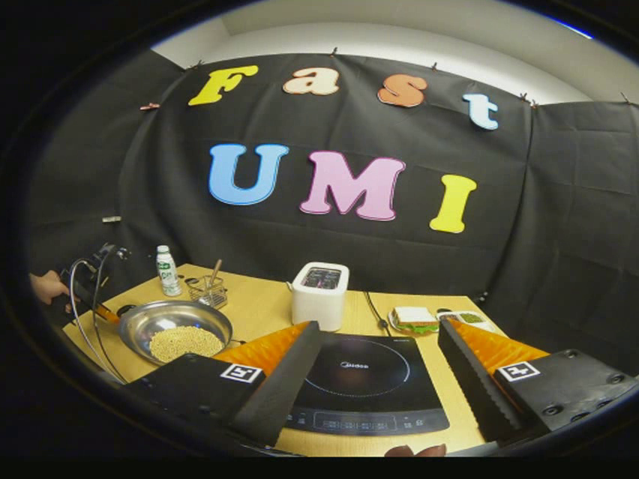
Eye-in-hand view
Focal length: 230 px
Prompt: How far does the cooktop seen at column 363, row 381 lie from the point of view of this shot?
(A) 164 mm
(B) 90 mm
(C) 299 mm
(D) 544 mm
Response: C

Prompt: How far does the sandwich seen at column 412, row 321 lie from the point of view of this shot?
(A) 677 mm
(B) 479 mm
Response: B

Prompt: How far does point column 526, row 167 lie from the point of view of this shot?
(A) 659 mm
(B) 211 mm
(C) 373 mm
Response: A

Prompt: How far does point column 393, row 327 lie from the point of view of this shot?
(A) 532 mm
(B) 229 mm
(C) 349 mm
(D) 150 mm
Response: A

